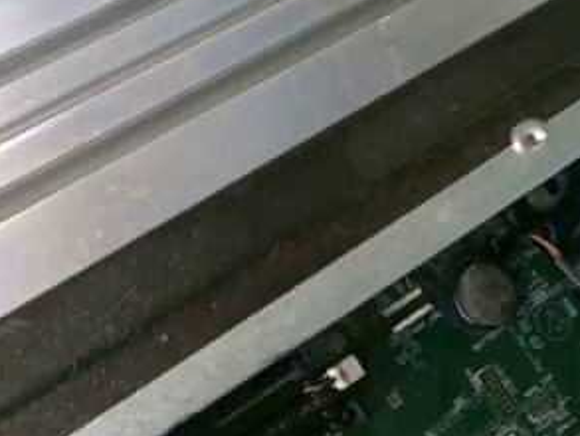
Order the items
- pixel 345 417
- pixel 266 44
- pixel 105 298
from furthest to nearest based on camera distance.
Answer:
pixel 266 44
pixel 345 417
pixel 105 298

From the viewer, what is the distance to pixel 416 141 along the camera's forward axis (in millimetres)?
91

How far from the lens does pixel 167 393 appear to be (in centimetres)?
7.9

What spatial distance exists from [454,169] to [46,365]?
5.0cm

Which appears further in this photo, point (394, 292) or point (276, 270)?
point (394, 292)

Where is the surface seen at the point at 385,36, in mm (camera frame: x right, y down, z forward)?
(35, -67, 289)

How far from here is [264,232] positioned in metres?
0.084

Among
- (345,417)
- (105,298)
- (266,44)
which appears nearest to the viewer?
(105,298)

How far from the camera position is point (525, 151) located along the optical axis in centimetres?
9.4

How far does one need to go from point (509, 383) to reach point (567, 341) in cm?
2.5

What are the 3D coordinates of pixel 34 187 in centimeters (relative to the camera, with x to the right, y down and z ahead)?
(-8.3, -1.0, 24.9)

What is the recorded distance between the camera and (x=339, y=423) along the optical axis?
23.0 cm

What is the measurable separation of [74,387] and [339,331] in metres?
0.165

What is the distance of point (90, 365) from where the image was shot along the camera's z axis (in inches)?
3.07

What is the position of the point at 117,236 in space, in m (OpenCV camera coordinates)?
(-0.056, 0.006, 0.251)

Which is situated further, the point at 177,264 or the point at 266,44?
the point at 266,44

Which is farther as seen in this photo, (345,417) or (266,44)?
(266,44)

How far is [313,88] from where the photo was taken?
0.278 meters

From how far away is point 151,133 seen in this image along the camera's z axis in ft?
0.857

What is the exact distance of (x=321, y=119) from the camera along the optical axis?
27.6 centimetres

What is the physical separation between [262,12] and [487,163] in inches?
7.95

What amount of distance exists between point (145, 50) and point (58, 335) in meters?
0.205
